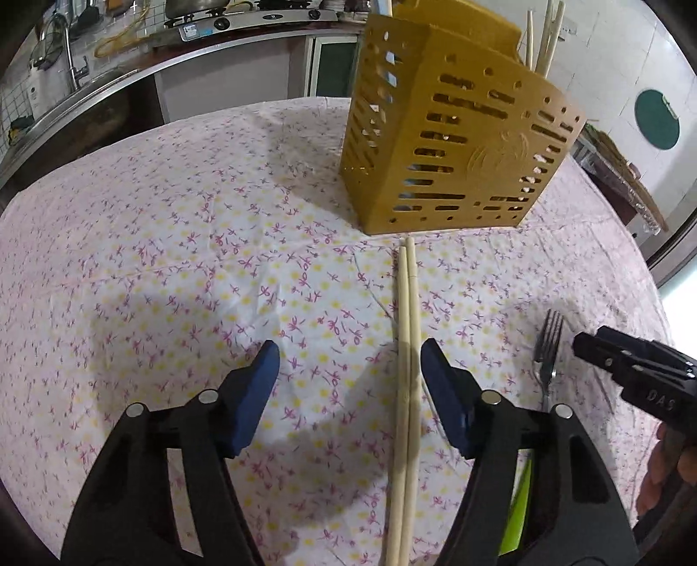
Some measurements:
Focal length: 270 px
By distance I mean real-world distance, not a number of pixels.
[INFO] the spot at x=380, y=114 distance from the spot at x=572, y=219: 28.5 centimetres.
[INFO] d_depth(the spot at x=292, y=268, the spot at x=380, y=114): 2.7 centimetres.
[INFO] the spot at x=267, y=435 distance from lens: 10.2 centimetres.
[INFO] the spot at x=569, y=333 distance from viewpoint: 15.7 centimetres.
